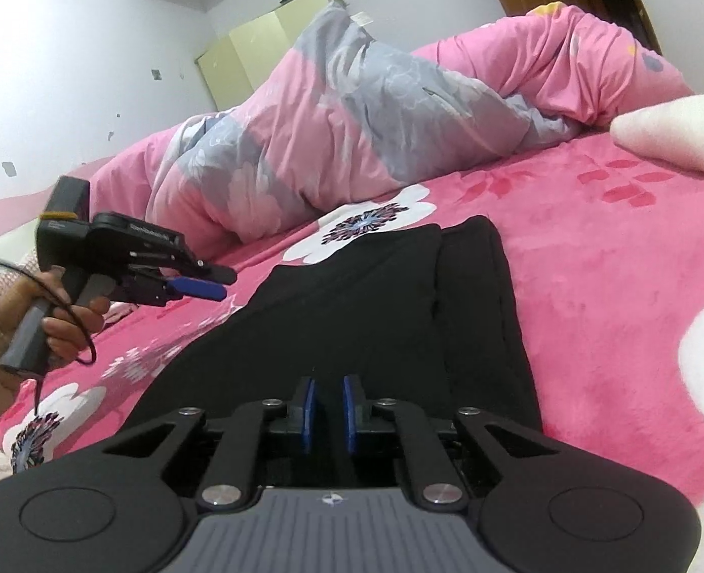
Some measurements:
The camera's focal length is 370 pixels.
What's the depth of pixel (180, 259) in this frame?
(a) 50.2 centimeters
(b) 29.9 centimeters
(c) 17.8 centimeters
b

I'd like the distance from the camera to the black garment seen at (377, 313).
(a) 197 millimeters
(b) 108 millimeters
a

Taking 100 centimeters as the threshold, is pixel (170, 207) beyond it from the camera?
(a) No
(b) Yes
a

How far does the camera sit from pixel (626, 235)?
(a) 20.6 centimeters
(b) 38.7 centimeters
a

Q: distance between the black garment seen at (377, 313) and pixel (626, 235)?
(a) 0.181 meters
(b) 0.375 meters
a

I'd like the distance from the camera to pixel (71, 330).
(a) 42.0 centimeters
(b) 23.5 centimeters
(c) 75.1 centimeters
b

